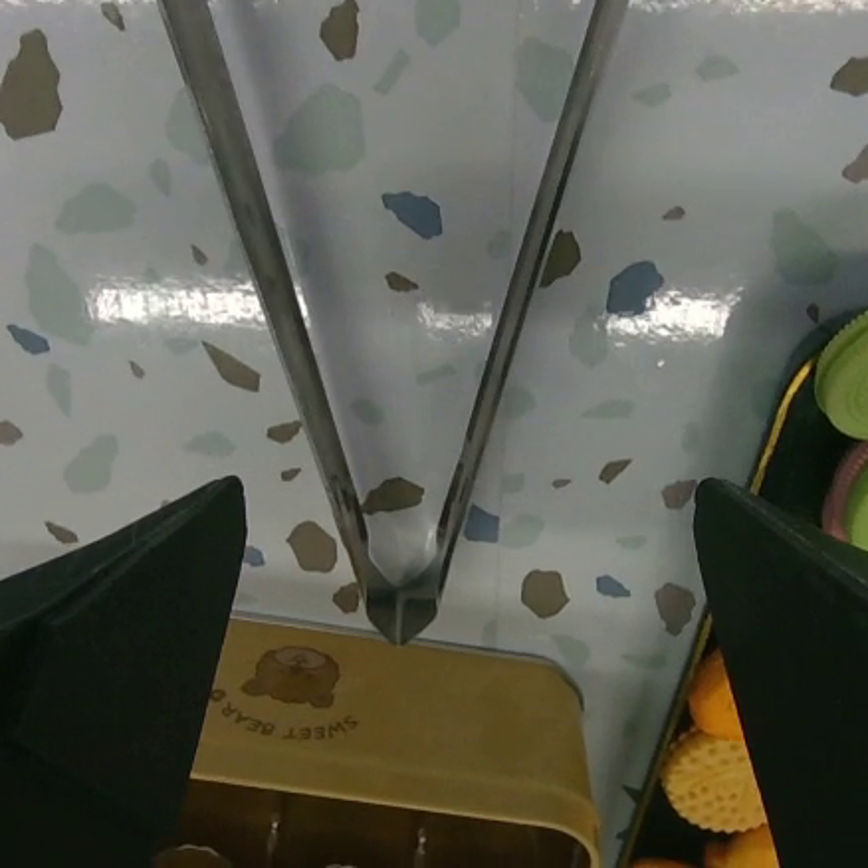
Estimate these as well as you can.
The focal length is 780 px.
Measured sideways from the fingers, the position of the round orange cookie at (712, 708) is 7.2 centimeters to the right.
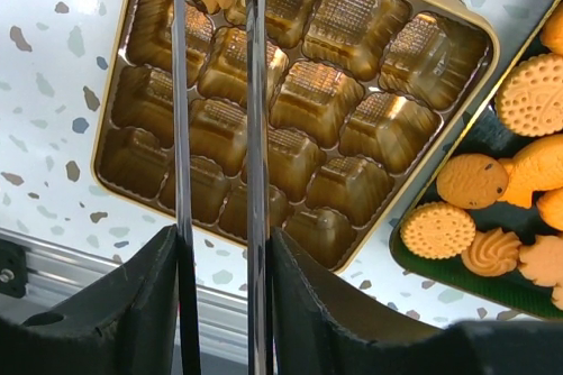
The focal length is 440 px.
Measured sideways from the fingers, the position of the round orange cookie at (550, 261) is 22.3 centimeters to the right.
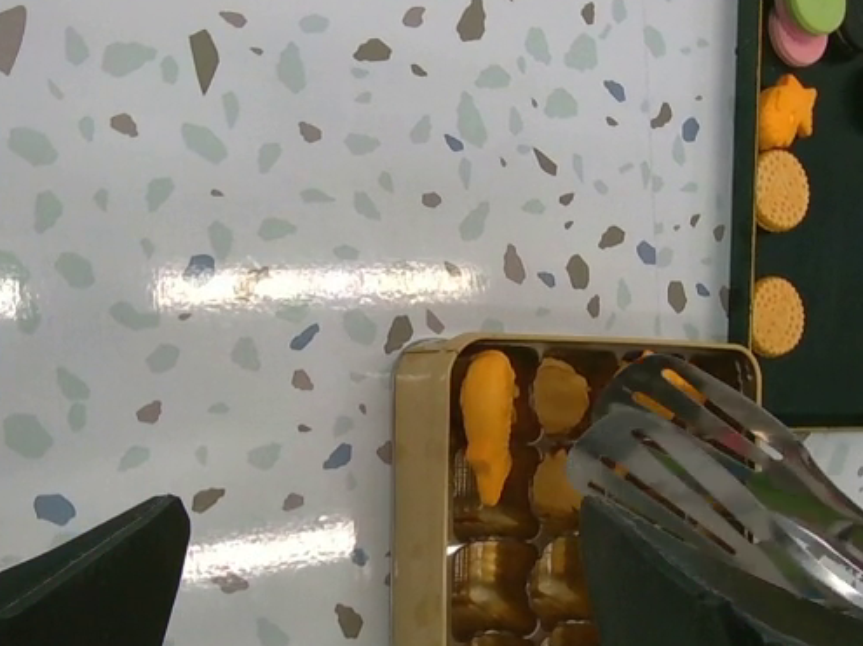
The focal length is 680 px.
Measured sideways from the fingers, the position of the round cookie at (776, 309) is 22.5 centimeters to the right.
